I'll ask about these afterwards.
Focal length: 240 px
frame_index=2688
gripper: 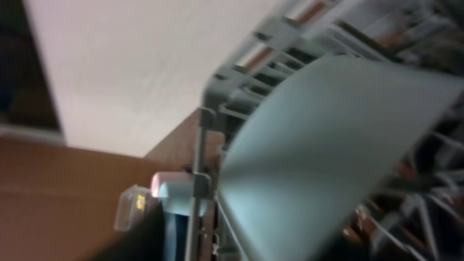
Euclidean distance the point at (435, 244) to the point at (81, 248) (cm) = 128.6
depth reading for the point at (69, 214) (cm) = 105.9
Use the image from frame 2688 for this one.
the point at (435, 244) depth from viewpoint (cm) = 14.7
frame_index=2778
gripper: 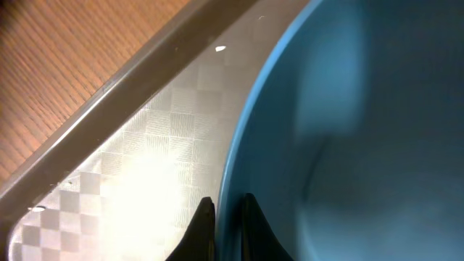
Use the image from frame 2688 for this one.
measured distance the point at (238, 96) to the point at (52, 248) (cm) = 115.2
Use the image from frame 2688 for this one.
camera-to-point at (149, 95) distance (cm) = 60.3
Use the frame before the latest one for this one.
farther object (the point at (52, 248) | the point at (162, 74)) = point at (52, 248)
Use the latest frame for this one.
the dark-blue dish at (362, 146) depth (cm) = 10.9
